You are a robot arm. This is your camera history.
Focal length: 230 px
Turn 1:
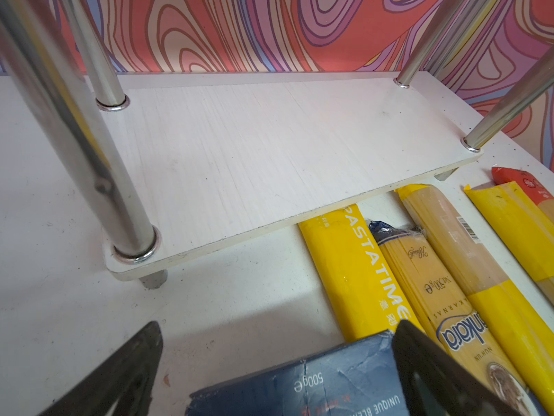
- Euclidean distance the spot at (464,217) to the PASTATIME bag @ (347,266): 262 millimeters
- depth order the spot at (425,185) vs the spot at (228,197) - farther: The spot at (425,185)
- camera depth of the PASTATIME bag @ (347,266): 240 millimeters
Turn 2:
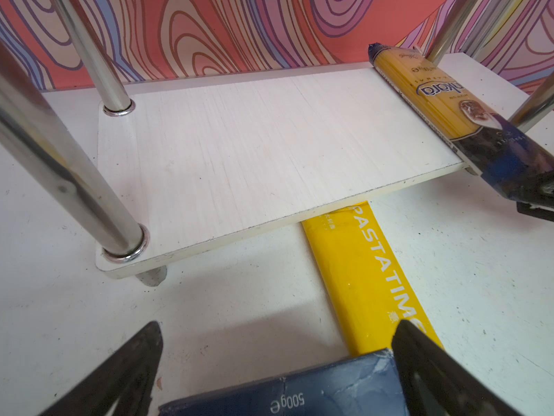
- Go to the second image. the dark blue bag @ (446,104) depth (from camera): 281 millimeters
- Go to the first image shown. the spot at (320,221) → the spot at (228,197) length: 111 millimeters
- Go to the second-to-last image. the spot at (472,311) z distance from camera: 254 millimeters
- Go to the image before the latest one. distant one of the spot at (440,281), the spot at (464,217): The spot at (464,217)
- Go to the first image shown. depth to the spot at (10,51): 64 millimeters
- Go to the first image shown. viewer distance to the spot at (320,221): 265 millimeters
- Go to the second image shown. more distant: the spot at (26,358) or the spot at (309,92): The spot at (309,92)
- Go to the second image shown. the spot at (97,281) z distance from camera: 216 millimeters
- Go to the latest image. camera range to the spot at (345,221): 248 millimeters
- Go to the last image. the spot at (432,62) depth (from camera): 369 millimeters
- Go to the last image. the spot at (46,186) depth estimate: 106 millimeters
